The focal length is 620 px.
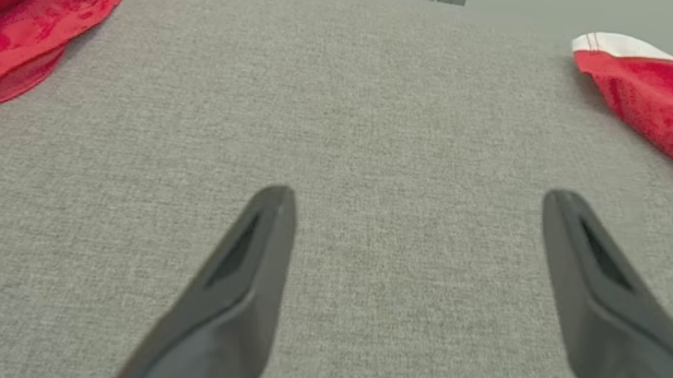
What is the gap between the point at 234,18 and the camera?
382mm

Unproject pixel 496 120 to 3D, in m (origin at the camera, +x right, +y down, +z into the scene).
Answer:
(0.085, -0.036, 0.320)

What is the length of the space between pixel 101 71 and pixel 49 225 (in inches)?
4.25

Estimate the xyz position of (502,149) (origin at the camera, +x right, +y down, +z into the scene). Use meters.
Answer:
(0.083, -0.020, 0.300)

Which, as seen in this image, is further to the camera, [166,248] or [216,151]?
[216,151]

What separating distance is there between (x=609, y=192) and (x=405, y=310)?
0.128m

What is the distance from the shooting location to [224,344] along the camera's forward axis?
0.079 meters

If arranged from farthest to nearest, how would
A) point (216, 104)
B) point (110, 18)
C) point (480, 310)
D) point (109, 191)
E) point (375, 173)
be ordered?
1. point (110, 18)
2. point (216, 104)
3. point (375, 173)
4. point (109, 191)
5. point (480, 310)

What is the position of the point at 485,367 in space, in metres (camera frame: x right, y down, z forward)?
(0.051, 0.061, 0.209)

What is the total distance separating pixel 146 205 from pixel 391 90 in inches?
5.76

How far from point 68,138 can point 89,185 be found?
33 millimetres

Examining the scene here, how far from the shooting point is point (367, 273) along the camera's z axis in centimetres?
23.3

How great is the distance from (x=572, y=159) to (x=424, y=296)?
124mm

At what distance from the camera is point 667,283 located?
0.243m

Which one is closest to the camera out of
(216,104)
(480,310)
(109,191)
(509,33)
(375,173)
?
(480,310)

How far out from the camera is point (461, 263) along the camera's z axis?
24.1cm

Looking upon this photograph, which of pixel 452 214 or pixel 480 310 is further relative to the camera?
pixel 452 214

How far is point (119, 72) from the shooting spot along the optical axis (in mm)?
317

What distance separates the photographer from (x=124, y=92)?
0.994ft

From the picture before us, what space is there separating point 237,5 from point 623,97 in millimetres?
244

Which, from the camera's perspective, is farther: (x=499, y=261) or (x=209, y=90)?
(x=209, y=90)

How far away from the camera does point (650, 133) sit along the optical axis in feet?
1.045

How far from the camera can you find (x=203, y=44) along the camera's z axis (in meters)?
0.348
